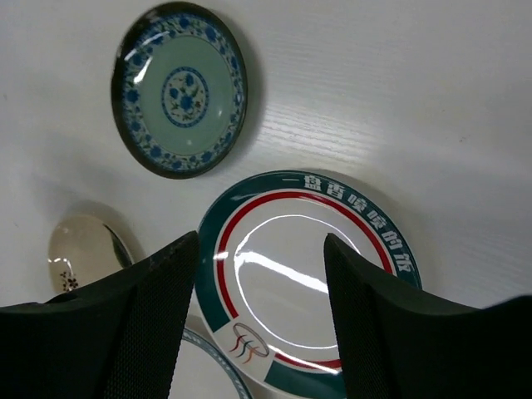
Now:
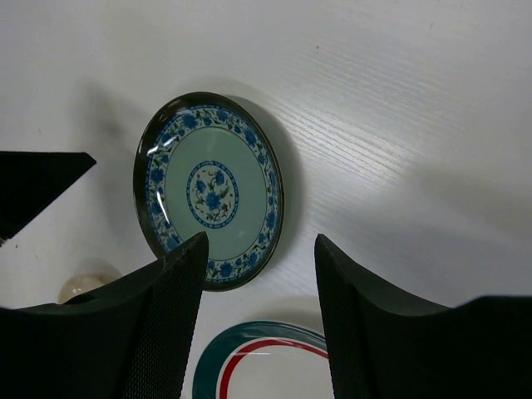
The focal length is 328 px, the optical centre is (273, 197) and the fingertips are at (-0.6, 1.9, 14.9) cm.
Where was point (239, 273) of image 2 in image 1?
[218, 152]
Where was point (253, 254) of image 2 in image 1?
[228, 134]
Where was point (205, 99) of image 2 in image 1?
[168, 9]
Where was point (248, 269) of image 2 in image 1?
[225, 146]
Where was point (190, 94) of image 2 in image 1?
[155, 8]
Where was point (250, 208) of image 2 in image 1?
[220, 94]
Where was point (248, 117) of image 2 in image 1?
[206, 13]
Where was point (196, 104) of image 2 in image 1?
[160, 17]
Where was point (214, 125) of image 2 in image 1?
[178, 35]
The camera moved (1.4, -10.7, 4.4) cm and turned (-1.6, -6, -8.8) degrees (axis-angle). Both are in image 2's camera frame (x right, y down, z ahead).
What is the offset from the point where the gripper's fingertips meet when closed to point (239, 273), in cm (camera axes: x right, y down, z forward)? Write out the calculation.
Match in image 1: (218, 152)
Lens distortion: small
Corrected for the turn = (218, 152) rotated by (1.6, 6, 8.8) degrees = (261, 138)
Shift in y = 138 - 273 = -135 px
Pixels from centre = 138 - 197 = -59 px
Depth = (focal length × move down - pixels from centre × move ahead) / shift = (328 × (-10.7) - (-59) × 4.4) / (-135) = (-3509.6 - (-259.6)) / (-135) = -3250 / (-135) = 24.1 cm
Right of the camera = (x - centre x) × depth / focal length = (239 - 273) × 24.1 / 328 = -2.5 cm
Down from the camera = (y - centre y) × depth / focal length = (273 - 197) × 24.1 / 328 = 5.6 cm
Offset = (right, down, depth) - fingertips = (-2.5, 5.6, 24.1) - (-0.6, 1.9, 14.9) = (-1.9, 3.7, 9.2) cm
Between the fingers? no
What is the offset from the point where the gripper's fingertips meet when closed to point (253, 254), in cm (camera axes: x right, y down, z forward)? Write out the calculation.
Match in image 1: (228, 134)
Lens distortion: small
Corrected for the turn = (228, 134) rotated by (1.6, 6, 8.8) degrees = (273, 121)
Shift in y = 121 - 254 = -133 px
Pixels from centre = 121 - 197 = -76 px
Depth = (focal length × move down - pixels from centre × move ahead) / shift = (328 × (-10.7) - (-76) × 4.4) / (-133) = (-3509.6 - (-334.4)) / (-133) = -3175.2 / (-133) = 23.9 cm
Right of the camera = (x - centre x) × depth / focal length = (253 - 273) × 23.9 / 328 = -1.5 cm
Down from the camera = (y - centre y) × depth / focal length = (254 - 197) × 23.9 / 328 = 4.2 cm
Offset = (right, down, depth) - fingertips = (-1.5, 4.2, 23.9) - (-0.6, 1.9, 14.9) = (-0.9, 2.3, 9.0) cm
Between the fingers? no
